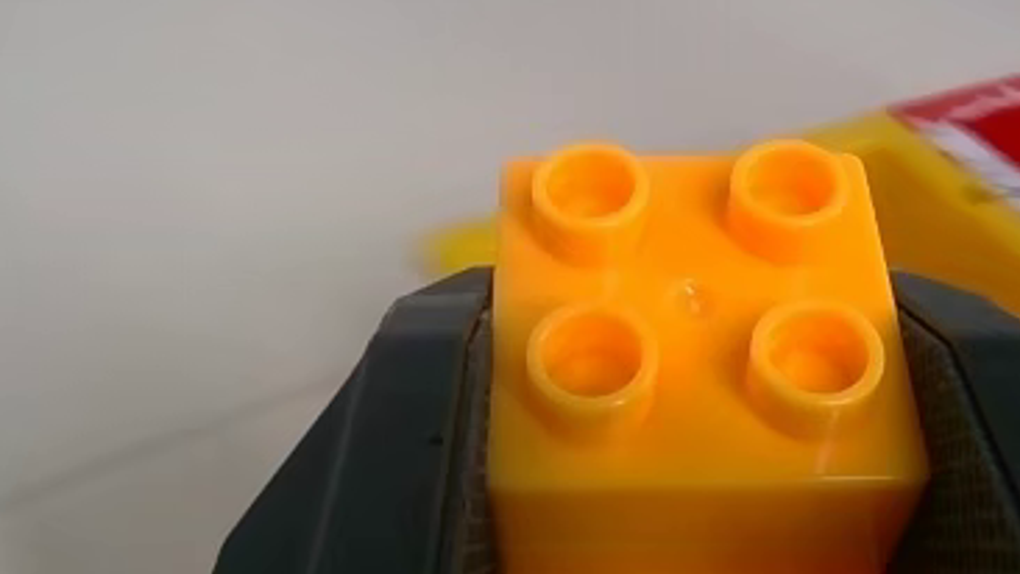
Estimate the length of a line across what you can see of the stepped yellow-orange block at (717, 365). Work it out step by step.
Physical span ≈ 3.1 cm
Edge pixels: (497, 365), (904, 365)
Span in pixels = 904 − 497 = 407 px
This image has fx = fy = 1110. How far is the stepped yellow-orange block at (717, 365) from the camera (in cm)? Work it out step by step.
Depth = focal length × physical span ÷ span in pixels = 1110 × 3.1 ÷ 407 = 8.5 cm
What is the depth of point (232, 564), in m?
0.064
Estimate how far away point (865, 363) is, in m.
0.079
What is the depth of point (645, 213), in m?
0.090
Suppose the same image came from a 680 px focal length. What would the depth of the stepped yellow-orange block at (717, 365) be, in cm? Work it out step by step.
Depth = focal length × physical span ÷ span in pixels = 680 × 3.1 ÷ 407 = 5.2 cm
